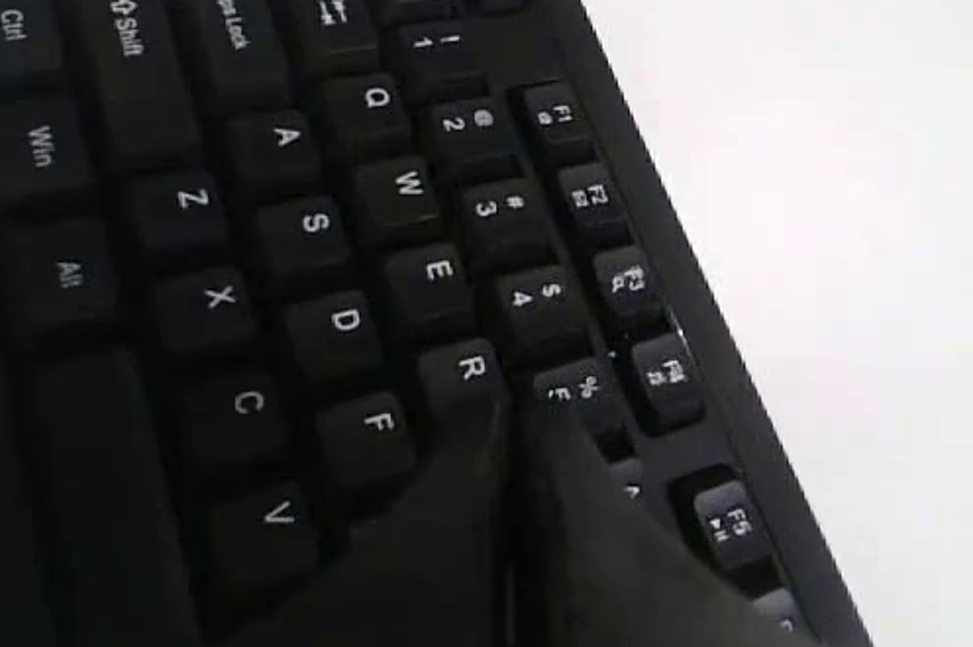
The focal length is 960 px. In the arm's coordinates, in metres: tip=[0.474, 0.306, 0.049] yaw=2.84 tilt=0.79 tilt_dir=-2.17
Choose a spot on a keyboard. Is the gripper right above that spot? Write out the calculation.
Keyboard: pixel (230, 214)
Spot straight below the gripper: (405, 559)
Offset right in the image ~ -0.037 m
Offset up in the image ~ 0.055 m
Image right, in the arm's axes = (cos(yaw), sin(yaw)) = (cos(2.84), sin(2.84)) = (-0.955, 0.297)
Image up, in the arm's axes = (-sin(yaw), cos(yaw)) = (-0.297, -0.955)
Move = offset right * image right + offset up * image up = -0.037 * (-0.955, 0.297) + 0.055 * (-0.297, -0.955) = (0.019, -0.064) m
Goal = tip + move = (0.474, 0.306) + (0.019, -0.064) = (0.493, 0.242) m
Distance to move = sqrt(0.019**2 + (-0.064)**2) = 0.067 m
Lined up (within 0.02 m)? 0.067 >= 0.02, so no
